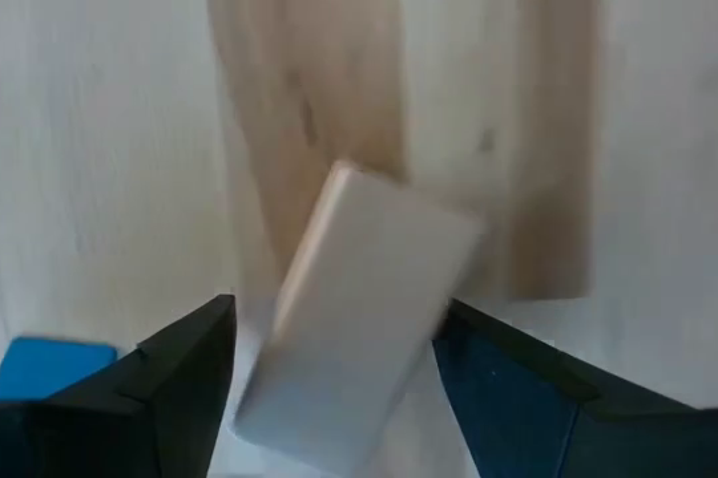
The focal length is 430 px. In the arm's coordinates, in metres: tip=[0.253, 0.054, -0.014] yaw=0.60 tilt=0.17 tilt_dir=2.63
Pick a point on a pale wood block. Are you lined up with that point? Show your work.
Pale wood block: pixel (353, 312)
Going straight down, the gripper lands at: (342, 317)
Error right in the picture ≈ 0.002 m
Error up in the picture ≈ 0.010 m
Picture right, in the arm's axes = (cos(yaw), sin(yaw)) = (cos(0.60), sin(0.60)) = (0.825, 0.565)
Picture up, in the arm's axes = (-sin(yaw), cos(yaw)) = (-0.565, 0.825)
Move = error right * picture right + error up * picture up = 0.002 * (0.825, 0.565) + 0.010 * (-0.565, 0.825) = (-0.004, 0.009) m
New position = tip + move = (0.253, 0.054) + (-0.004, 0.009) = (0.249, 0.063) m
Distance to move = sqrt((-0.004)^2 + 0.009^2) = 0.010 m
Lined up (within 0.02 m)? 0.010 < 0.02, so yes
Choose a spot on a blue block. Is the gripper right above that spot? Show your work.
Blue block: pixel (47, 365)
Going straight down, the gripper lands at: (342, 317)
Error right in the picture ≈ -0.079 m
Error up in the picture ≈ -0.014 m
Picture right, in the arm's axes = (cos(yaw), sin(yaw)) = (cos(0.60), sin(0.60)) = (0.825, 0.565)
Picture up, in the arm's axes = (-sin(yaw), cos(yaw)) = (-0.565, 0.825)
Move = error right * picture right + error up * picture up = -0.079 * (0.825, 0.565) + (-0.014) * (-0.565, 0.825) = (-0.057, -0.056) m
New position = tip + move = (0.253, 0.054) + (-0.057, -0.056) = (0.196, -0.002) m
Distance to move = sqrt((-0.057)^2 + (-0.056)^2) = 0.080 m
Lined up (within 0.02 m)? 0.080 >= 0.02, so no
